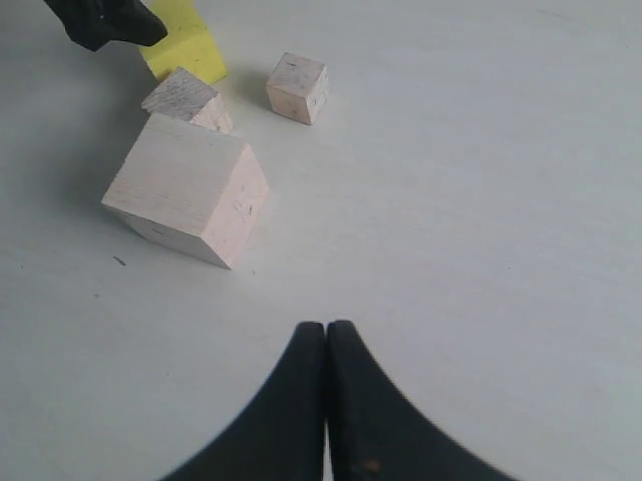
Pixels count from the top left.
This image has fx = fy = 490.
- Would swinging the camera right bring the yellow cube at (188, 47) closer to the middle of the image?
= no
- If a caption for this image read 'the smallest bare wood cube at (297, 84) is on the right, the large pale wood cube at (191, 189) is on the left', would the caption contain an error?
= no
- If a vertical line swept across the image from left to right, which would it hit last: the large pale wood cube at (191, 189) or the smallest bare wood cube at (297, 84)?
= the smallest bare wood cube
